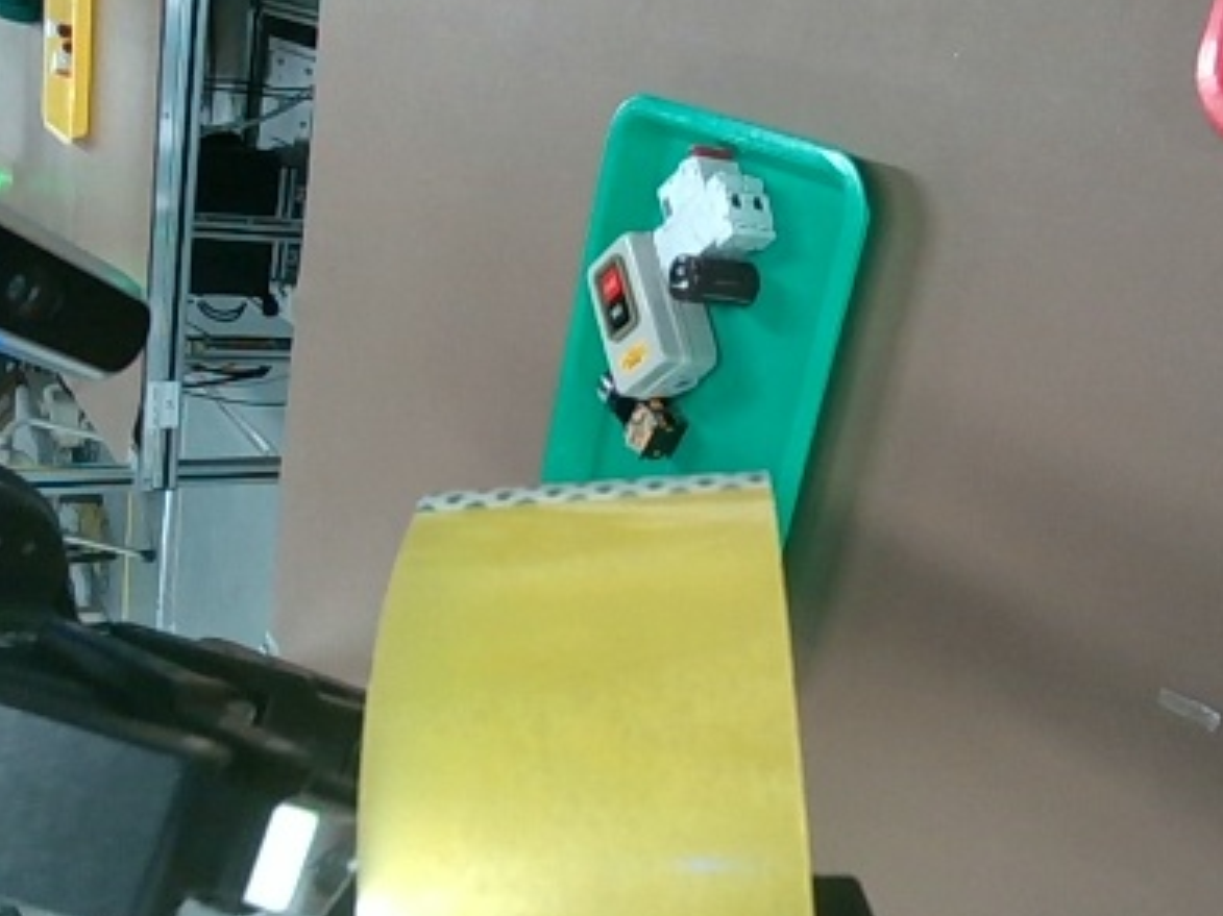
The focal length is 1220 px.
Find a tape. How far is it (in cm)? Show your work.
Pixel: (583, 839)
Opposite edges: (361, 880), (805, 856)
Apparent size = √((805 - 361)² + (880 - 856)²) = 445 px
Physical size ≈ 5.0 cm
Distance = focal length · physical size / apparent size = 1220 · 5.0 / 445 = 13.7 cm
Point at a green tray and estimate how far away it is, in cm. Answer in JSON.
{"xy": [749, 417], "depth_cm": 77.8}
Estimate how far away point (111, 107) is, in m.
2.10
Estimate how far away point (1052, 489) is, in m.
0.61
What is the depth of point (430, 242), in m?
1.14
